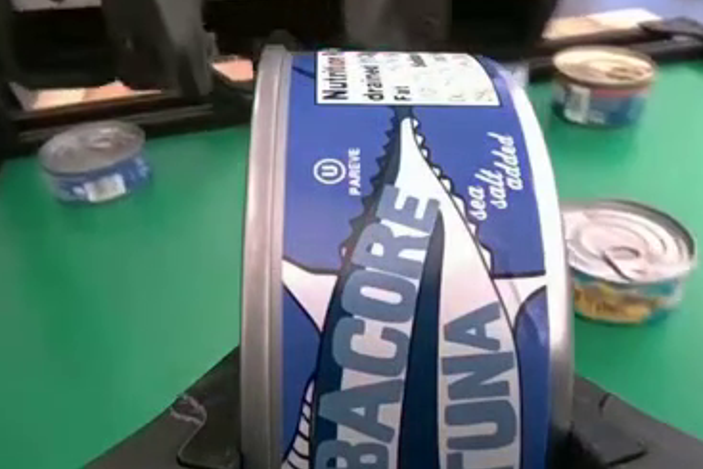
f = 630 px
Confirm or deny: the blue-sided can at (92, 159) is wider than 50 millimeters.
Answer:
Yes
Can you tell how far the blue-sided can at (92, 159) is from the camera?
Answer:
~500 millimeters
